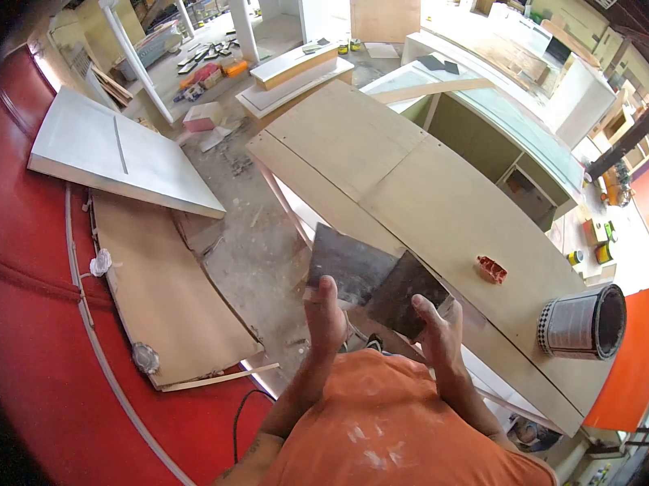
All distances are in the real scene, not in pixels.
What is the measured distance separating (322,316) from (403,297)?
0.115 metres

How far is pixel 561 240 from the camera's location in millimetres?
1973

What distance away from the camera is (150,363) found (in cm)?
85.8

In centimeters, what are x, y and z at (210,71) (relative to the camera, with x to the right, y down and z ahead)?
(-181.0, -257.3, 283.2)

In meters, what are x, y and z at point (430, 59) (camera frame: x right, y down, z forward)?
(0.979, -1.752, 1.732)

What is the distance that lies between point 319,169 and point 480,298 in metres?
0.485

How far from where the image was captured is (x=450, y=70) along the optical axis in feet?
5.484

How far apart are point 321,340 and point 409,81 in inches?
80.51

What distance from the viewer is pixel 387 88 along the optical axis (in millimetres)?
1620

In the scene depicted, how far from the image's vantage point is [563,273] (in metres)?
0.429

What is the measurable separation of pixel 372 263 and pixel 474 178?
413 millimetres

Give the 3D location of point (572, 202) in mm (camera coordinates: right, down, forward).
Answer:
(1969, -298, 1216)

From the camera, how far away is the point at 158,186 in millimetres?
1588

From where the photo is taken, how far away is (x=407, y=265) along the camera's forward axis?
1.096ft

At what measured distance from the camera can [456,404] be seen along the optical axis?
0.960ft

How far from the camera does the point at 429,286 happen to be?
1.055 feet
